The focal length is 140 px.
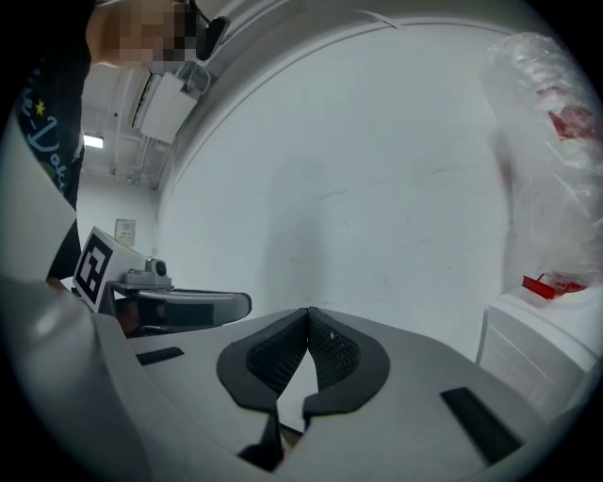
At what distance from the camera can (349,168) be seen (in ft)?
1.10

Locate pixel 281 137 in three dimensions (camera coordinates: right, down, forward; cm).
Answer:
(-8.6, -36.6, 44.6)

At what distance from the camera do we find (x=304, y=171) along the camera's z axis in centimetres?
39.7

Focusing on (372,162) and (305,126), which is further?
(305,126)

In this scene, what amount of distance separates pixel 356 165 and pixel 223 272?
64.8 centimetres

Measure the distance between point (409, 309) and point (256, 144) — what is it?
0.74 meters

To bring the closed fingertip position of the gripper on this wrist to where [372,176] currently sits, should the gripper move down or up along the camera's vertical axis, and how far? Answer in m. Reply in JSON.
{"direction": "up", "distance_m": 0.204}

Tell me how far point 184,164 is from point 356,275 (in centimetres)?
153.4

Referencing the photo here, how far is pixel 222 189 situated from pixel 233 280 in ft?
1.36

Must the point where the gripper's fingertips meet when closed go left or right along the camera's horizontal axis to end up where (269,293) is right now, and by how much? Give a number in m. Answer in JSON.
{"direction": "left", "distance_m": 0.112}

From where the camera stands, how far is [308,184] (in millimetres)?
391

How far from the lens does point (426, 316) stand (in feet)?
0.79

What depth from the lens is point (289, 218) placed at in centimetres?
42.0

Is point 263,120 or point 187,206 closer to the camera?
point 263,120

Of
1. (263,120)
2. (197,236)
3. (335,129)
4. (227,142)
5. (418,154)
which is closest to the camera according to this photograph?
(418,154)

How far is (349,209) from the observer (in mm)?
338

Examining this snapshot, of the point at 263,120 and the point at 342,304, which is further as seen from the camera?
the point at 263,120

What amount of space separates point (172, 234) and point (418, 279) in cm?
160.2

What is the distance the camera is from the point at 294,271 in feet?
1.36

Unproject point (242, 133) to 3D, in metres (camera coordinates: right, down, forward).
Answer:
(-0.296, -0.504, 0.551)

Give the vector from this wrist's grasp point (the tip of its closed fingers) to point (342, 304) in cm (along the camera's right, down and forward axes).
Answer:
(10.3, 11.5, 23.6)

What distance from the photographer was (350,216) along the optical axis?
13.24 inches

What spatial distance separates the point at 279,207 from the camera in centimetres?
44.0

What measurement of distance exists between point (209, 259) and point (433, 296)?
86.4 centimetres

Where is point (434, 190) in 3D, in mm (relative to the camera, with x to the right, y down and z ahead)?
(282, -107, 238)

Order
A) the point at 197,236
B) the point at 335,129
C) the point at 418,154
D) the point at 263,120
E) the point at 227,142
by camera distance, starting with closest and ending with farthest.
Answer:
1. the point at 418,154
2. the point at 335,129
3. the point at 263,120
4. the point at 227,142
5. the point at 197,236

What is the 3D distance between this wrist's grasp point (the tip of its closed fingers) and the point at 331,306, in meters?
0.29
